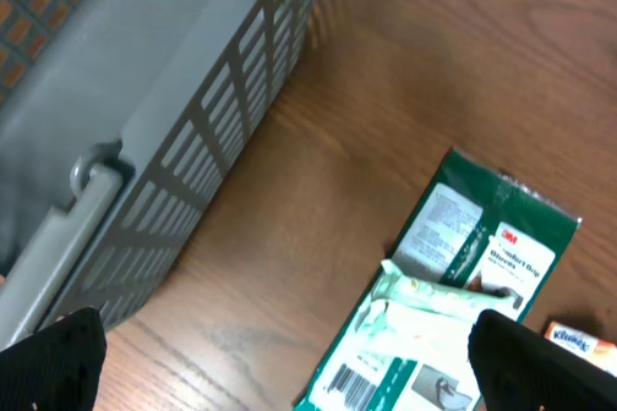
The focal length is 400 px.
[request] If this image were rotated 180 degrees, which side of the green-and-white pack near [485, 235] would the gripper be on, left or right?
[reply] Right.
[request] If someone looks at a mirrored copy of this photo, which side, left or right, should they search for the grey basket near [184, 86]?
[reply] Right.
[request] Turning the photo upside down by flipping it top to bottom, on which side would the grey basket near [184, 86] appear, right or left?
[reply] Left.
